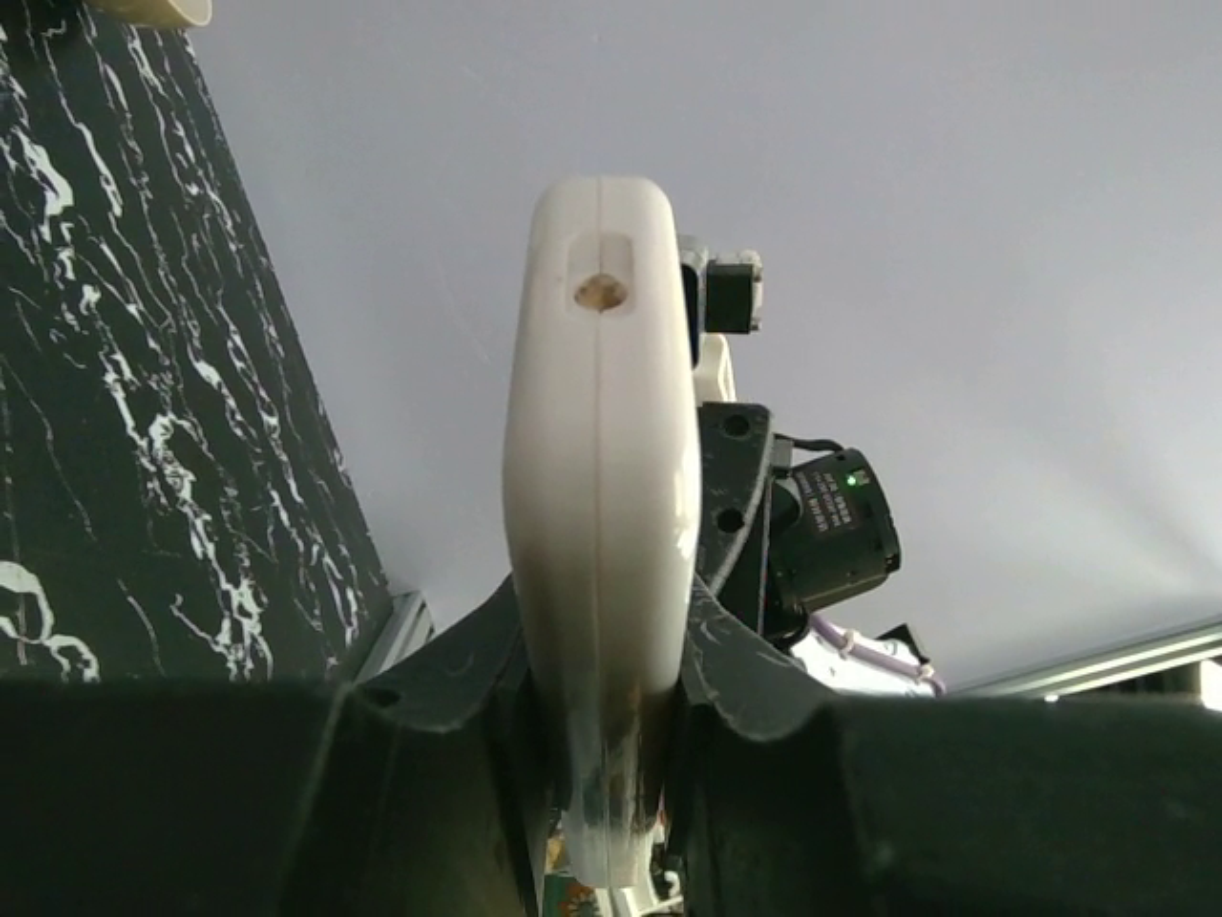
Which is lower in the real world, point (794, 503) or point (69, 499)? point (69, 499)
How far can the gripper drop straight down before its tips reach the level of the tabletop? around 0.240 meters
